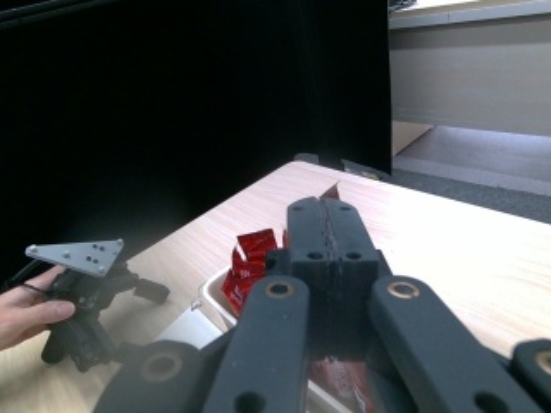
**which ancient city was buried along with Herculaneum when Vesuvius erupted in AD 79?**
Pompeii

**which is deeper the spot at pixel (362, 30) or the red packets @ (253, 258)**
the spot at pixel (362, 30)

**Estimate the distance from the camera to the spot at pixel (412, 85). Round it.**
about 1.7 m

**Measure how far the spot at pixel (417, 315) and the red packets @ (253, 258) are from each other. Round it.**
about 0.2 m

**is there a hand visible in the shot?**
yes, at the left edge

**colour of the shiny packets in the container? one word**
red

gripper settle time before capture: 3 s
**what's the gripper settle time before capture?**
3 s

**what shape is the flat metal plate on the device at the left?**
roughly triangular

